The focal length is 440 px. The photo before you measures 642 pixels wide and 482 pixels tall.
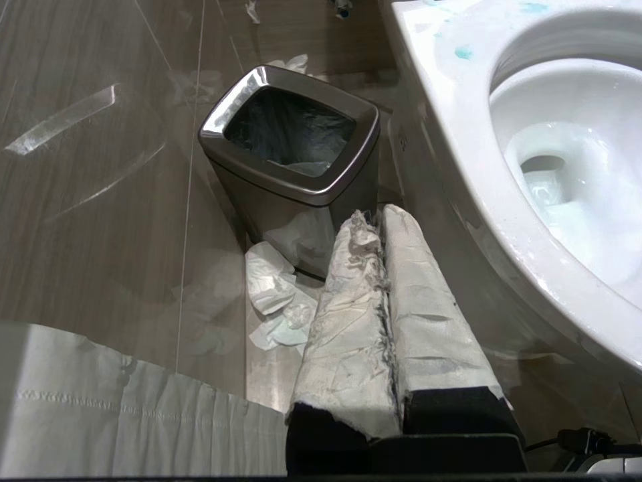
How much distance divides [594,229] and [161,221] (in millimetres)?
525

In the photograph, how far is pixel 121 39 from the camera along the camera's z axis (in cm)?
45.4

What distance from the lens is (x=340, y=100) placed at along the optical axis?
62.7 centimetres

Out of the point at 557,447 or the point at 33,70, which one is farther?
the point at 557,447

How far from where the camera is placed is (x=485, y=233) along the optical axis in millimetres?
380

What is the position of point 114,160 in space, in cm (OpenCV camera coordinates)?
(-19.2, -7.5, 41.1)

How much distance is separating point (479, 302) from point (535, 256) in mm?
396

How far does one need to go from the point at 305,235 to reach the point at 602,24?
464 millimetres

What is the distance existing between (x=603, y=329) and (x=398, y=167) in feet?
2.03

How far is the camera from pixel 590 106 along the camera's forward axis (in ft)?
1.81

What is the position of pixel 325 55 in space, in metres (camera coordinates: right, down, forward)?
(0.012, -0.430, 1.019)

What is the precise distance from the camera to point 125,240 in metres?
0.42

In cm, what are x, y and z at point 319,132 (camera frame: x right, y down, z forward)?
(0.0, -16.9, 68.6)

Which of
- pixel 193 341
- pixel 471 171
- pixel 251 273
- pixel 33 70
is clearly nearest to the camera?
pixel 33 70

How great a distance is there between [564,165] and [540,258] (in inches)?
12.99

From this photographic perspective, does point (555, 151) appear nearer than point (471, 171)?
No

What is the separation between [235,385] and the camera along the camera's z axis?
68.7 cm

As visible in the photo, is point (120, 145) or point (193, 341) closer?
point (120, 145)

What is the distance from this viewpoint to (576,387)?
0.64 m

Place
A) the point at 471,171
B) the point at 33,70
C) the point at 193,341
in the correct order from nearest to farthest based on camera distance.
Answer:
the point at 33,70
the point at 471,171
the point at 193,341

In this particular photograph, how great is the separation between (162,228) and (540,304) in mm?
397

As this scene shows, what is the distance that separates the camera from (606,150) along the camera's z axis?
1.847 ft

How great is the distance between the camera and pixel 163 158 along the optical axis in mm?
530
